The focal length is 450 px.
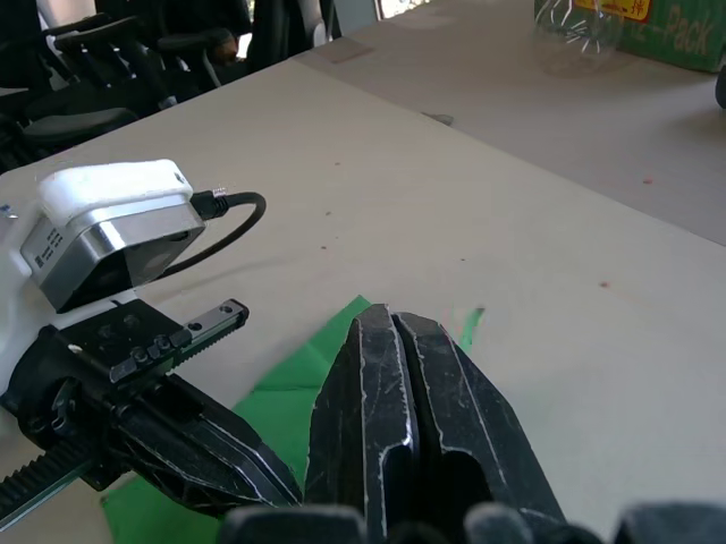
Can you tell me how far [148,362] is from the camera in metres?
0.153

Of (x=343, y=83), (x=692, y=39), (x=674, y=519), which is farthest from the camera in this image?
(x=343, y=83)

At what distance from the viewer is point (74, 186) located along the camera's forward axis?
0.417 feet

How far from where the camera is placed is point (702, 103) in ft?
1.063

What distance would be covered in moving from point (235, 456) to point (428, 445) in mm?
101

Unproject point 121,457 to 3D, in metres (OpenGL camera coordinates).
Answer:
(-0.080, -0.062, -0.144)

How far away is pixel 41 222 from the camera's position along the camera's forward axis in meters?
0.131

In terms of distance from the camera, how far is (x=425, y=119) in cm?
39.2

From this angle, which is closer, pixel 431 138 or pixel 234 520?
pixel 234 520

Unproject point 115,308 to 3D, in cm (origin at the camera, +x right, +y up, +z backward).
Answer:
(-9.4, -1.5, -16.5)

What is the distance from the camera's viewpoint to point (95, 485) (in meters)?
0.152

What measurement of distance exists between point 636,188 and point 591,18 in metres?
0.199

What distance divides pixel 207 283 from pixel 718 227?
11.65 inches

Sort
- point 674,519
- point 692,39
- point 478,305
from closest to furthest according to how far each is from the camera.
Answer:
point 674,519 < point 478,305 < point 692,39

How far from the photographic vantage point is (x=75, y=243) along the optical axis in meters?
0.127

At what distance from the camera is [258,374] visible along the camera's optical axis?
22.5cm

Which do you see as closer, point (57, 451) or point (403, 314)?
point (403, 314)

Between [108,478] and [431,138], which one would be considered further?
[431,138]

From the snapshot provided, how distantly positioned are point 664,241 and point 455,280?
11.2cm

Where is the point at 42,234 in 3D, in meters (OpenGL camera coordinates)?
(-0.097, 0.011, -0.132)

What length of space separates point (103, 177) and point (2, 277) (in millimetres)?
51

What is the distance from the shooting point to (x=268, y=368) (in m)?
0.227

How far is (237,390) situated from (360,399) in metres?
0.173
